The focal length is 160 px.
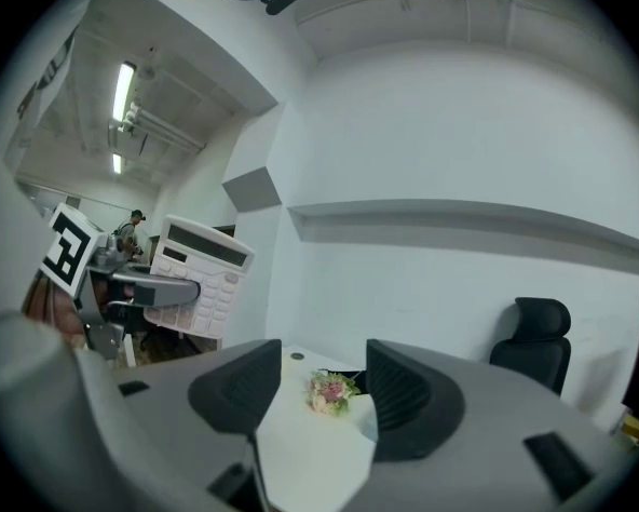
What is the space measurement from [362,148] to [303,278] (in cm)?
74.2

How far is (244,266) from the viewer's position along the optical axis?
200 millimetres

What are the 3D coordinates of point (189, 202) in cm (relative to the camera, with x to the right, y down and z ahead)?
(-179.7, -74.3, 185.1)

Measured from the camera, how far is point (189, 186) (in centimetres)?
203.9

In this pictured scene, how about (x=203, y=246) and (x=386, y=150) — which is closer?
(x=203, y=246)

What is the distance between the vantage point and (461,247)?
57.6cm

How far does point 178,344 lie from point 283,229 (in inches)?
85.42

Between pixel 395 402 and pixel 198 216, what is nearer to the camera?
pixel 395 402

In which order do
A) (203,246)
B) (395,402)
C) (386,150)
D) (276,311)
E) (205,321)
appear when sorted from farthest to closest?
(276,311)
(386,150)
(205,321)
(203,246)
(395,402)

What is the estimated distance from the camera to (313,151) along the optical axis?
0.825 meters

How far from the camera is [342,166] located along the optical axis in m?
0.720

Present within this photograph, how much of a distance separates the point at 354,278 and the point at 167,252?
2.407 feet

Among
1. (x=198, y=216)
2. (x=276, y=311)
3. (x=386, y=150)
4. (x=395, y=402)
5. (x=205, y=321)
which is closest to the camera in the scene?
(x=395, y=402)

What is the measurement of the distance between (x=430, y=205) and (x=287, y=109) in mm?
959

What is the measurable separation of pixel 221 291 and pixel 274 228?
2.186ft

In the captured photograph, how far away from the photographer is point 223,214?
1264mm

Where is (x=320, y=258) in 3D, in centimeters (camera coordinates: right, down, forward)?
(0.3, 1.5, 89.2)

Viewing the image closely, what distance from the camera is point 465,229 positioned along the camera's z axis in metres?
0.576

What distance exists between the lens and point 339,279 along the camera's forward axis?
81.8 cm

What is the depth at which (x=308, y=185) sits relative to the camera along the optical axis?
0.799m

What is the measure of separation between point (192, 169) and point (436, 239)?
11.176 ft

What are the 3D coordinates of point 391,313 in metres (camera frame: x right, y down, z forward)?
(0.323, 0.260, 0.675)

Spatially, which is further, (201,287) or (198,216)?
(198,216)
